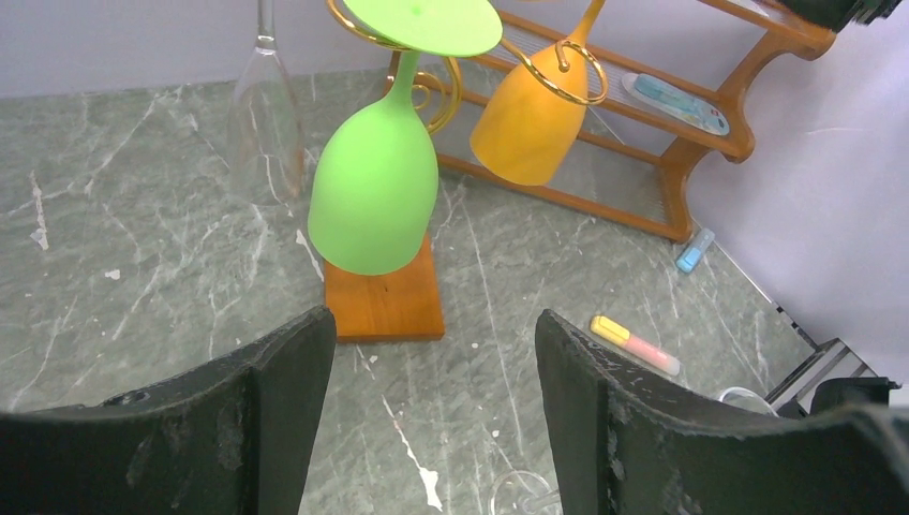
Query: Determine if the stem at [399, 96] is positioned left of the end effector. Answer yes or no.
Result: Yes
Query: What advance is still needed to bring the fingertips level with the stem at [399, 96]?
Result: ~0.139m
